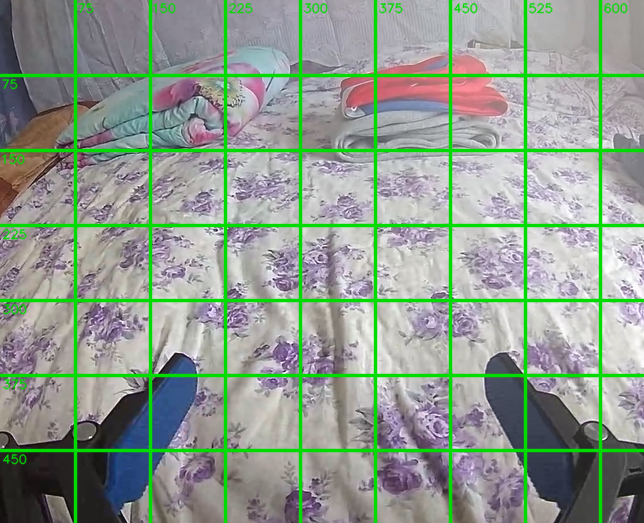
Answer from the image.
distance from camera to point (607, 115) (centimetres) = 57.8
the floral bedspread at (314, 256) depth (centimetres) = 28.9
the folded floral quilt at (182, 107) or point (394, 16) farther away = point (394, 16)
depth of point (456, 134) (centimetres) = 43.5
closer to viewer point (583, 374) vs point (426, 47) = point (583, 374)
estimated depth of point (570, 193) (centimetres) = 34.0
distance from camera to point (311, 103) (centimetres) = 70.8
